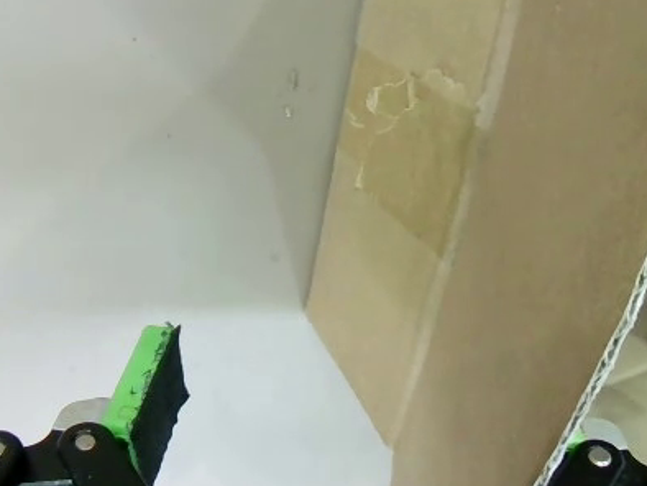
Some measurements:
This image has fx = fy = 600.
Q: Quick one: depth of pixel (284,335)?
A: About 33.1 cm
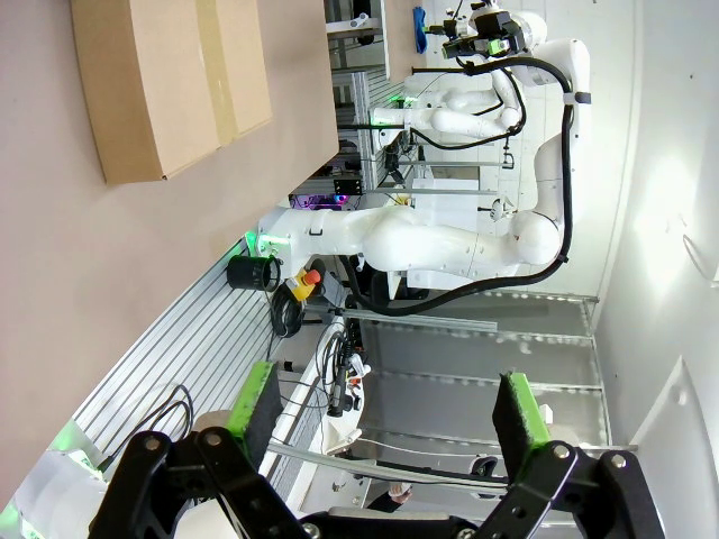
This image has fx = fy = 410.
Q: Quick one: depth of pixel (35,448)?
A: About 31.4 cm
